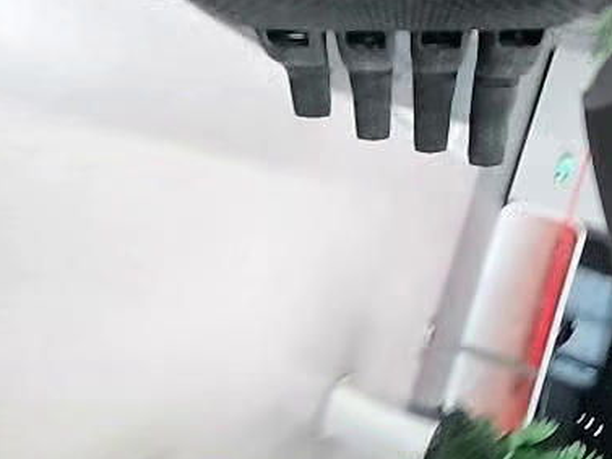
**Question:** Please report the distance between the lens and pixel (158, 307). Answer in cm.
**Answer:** Maybe 111.4 cm.

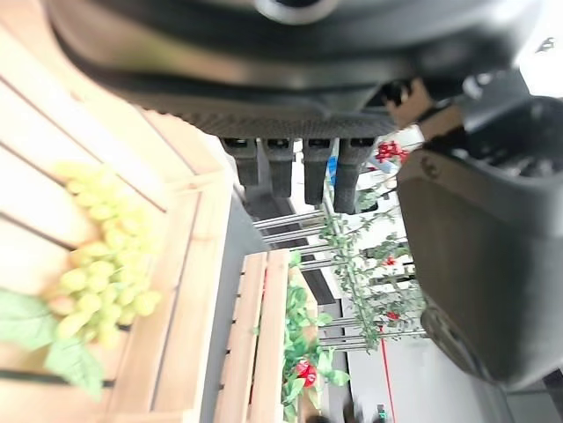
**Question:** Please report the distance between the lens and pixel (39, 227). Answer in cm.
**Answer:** Maybe 30.4 cm.

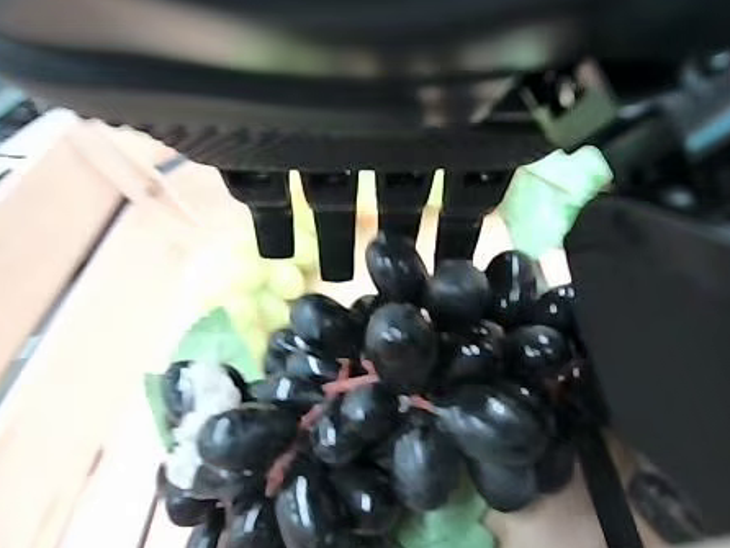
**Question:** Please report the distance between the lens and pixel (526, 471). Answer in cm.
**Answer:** Maybe 11.6 cm.

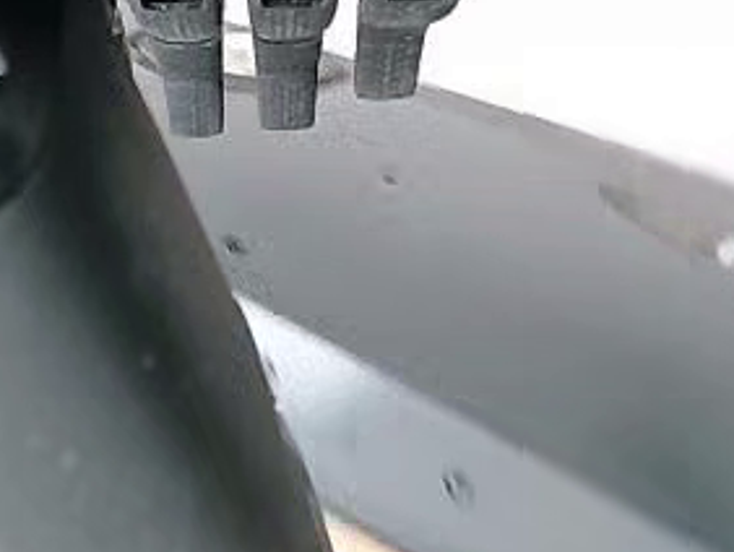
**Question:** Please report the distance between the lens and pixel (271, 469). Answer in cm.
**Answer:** Maybe 8.3 cm.

